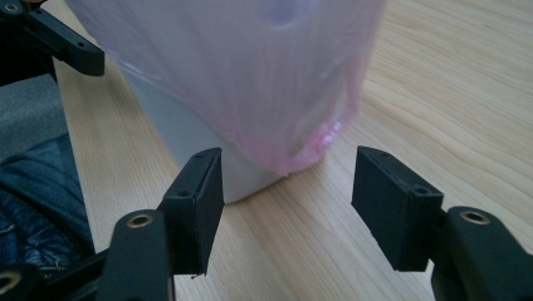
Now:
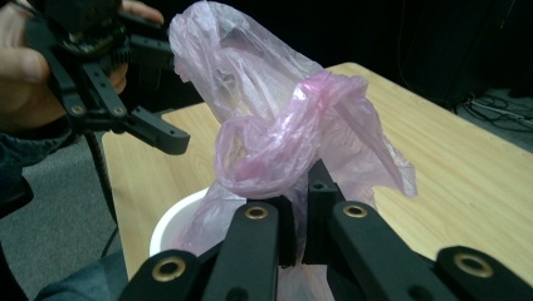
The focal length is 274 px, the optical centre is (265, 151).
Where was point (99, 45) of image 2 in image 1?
out of view
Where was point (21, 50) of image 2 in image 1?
out of view
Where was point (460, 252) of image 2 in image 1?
on the gripper
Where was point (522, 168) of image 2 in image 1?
out of view
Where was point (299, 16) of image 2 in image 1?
out of view
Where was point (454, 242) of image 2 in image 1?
[465, 57]
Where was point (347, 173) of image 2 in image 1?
out of view
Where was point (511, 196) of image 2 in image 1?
out of view
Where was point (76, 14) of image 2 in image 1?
out of view
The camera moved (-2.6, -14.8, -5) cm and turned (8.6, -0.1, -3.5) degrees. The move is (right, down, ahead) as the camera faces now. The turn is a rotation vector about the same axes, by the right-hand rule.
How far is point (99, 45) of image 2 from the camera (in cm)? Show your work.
Same point in image 1: out of view, so can't triangulate
Depth ≈ 18.8 cm
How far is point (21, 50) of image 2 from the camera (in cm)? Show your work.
Same point in image 1: out of view, so can't triangulate
Depth ≈ 16.5 cm
